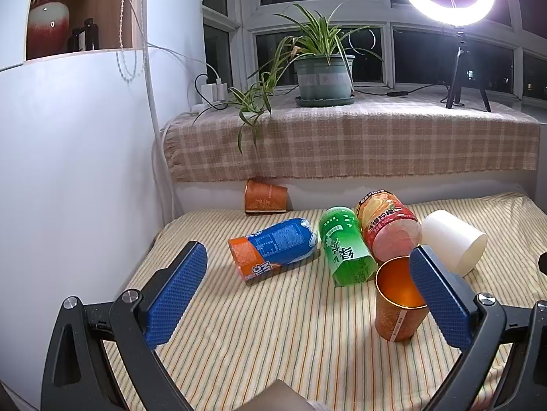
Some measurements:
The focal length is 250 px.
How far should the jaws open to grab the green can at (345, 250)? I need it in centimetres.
Roughly 5.7 centimetres.

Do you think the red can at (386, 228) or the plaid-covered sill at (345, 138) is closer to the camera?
The red can.

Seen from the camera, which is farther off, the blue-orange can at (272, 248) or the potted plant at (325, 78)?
The potted plant.

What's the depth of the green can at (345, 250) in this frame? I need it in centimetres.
Roughly 30.0 centimetres.

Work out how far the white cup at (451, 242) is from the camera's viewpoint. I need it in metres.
Roughly 0.281 metres.

